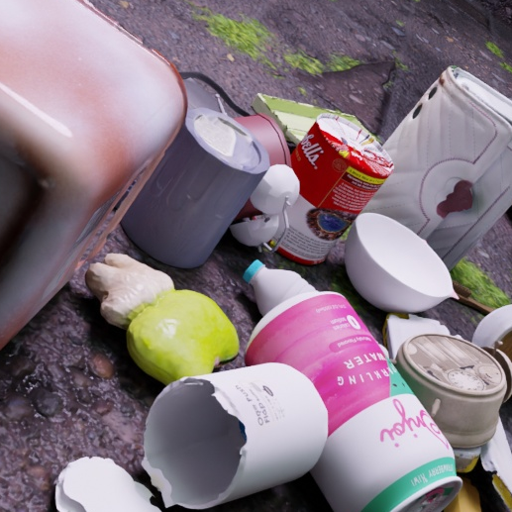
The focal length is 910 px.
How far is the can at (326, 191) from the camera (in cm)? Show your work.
Endpoints: (361, 127), (269, 249)
Actual span ≈ 14.3 cm
Apparent span = √((361 - 269)² + (249 - 127)²) = 153 px
Depth = focal length · actual span / apparent span = 910 · 14.3 / 153 = 85.1 cm
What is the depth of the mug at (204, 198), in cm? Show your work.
Endpoints: (238, 123), (155, 260)
Actual span ≈ 12.8 cm
Apparent span = √((238 - 155)² + (260 - 123)²) = 160 px
Depth = focal length · actual span / apparent span = 910 · 12.8 / 160 = 72.8 cm
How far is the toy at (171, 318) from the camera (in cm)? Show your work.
Endpoints: (119, 253), (204, 374)
Actual span ≈ 10.2 cm
Apparent span = √((204 - 119)² + (374 - 253)²) = 148 px
Depth = focal length · actual span / apparent span = 910 · 10.2 / 148 = 62.7 cm
